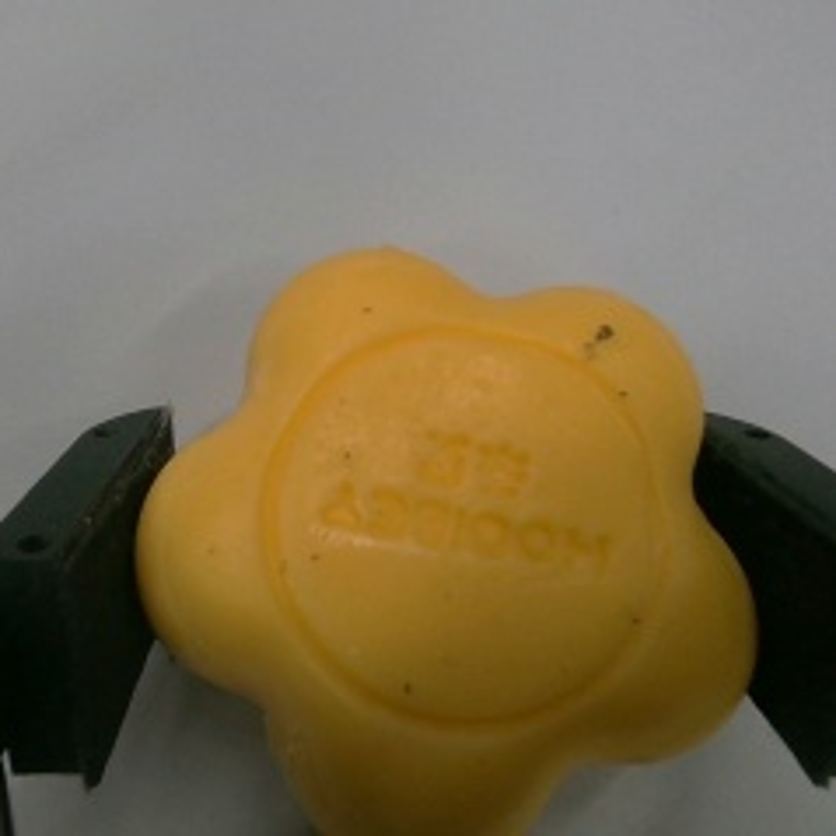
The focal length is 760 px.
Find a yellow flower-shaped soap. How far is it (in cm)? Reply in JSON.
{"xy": [449, 550], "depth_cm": 6.3}
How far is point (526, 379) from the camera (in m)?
0.065
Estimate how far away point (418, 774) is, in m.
0.062
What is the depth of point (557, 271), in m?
0.119
